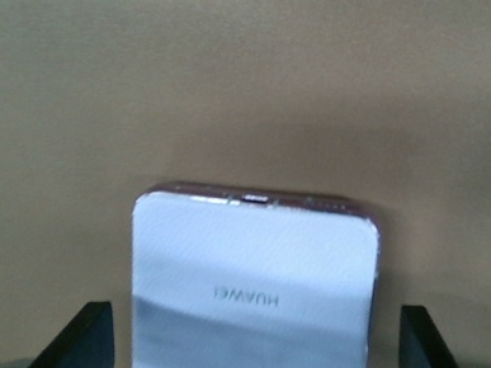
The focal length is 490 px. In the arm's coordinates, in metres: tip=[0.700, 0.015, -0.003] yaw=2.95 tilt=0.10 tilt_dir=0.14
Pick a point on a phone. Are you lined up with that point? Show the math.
Phone: at (253, 329)
Where the gripper would land: (261, 317)
Error right in the image ~ -0.001 m
Error up in the image ~ 0.005 m (as if seen from straight overhead; perspective puts the point's pixel below the landing spot)
Image right, in the arm's axes = (cos(yaw), sin(yaw)) = (cos(2.95), sin(2.95)) = (-0.982, 0.190)
Image up, in the arm's axes = (-sin(yaw), cos(yaw)) = (-0.190, -0.982)
Move = error right * image right + error up * image up = -0.001 * (-0.982, 0.190) + 0.005 * (-0.190, -0.982) = (0.000, -0.005) m
New position = tip + move = (0.700, 0.015) + (0.000, -0.005) = (0.700, 0.010) m
Distance to move = sqrt(0.000**2 + (-0.005)**2) = 0.005 m
Lined up (within 0.02 m)? 0.005 < 0.02, so yes
